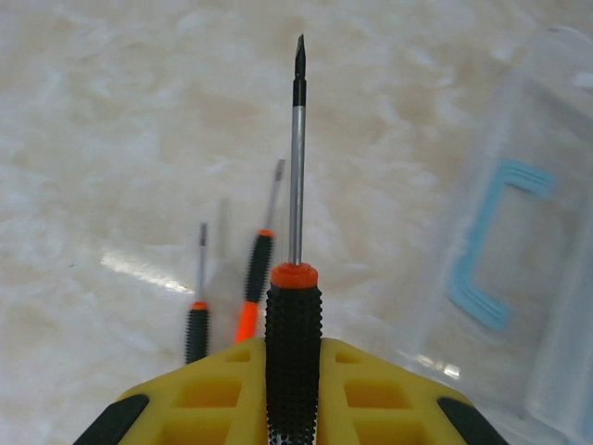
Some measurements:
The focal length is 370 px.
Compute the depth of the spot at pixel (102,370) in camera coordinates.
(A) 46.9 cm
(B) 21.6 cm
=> B
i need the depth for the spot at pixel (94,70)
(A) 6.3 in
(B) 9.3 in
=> B
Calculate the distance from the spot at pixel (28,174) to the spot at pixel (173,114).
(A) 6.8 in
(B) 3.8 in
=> B
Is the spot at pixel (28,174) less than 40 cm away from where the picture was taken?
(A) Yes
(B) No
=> A
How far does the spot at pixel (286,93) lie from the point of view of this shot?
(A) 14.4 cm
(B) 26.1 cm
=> B
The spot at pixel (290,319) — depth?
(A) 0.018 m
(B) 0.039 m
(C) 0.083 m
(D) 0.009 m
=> C
